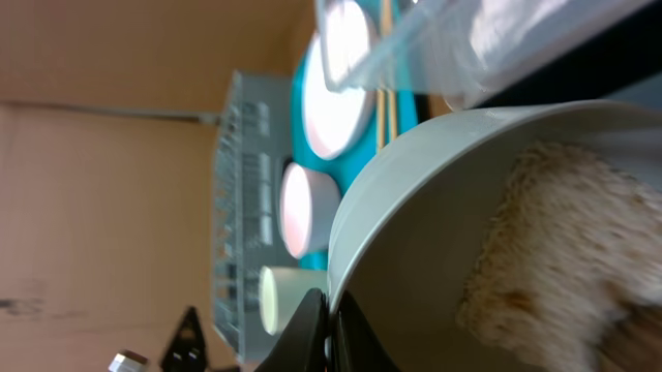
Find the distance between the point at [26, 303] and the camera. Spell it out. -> Eighty-nine centimetres
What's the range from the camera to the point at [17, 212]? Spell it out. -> Ninety-two centimetres
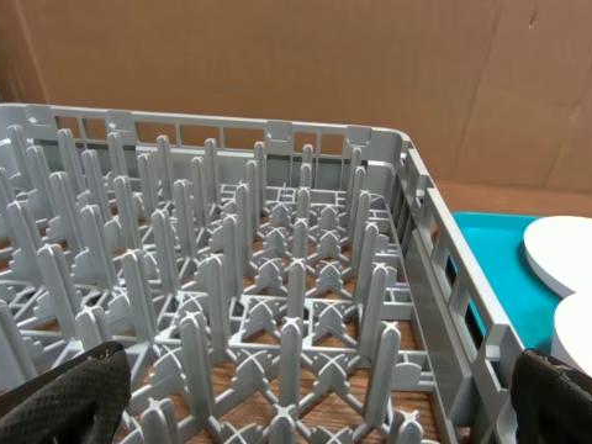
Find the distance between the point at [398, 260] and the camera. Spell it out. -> Thirty-seven centimetres
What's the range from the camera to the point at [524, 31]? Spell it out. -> Forty-nine centimetres
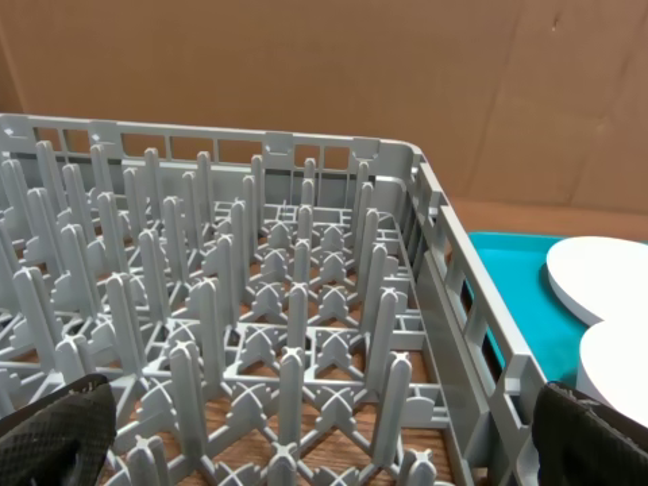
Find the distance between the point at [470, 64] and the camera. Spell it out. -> Fifty-three centimetres
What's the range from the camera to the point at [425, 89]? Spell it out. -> Fifty-five centimetres
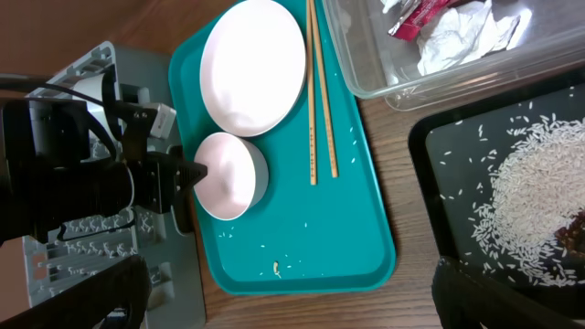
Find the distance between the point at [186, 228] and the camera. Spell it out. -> Fifty-one centimetres
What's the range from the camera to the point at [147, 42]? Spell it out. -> Fifty-seven centimetres
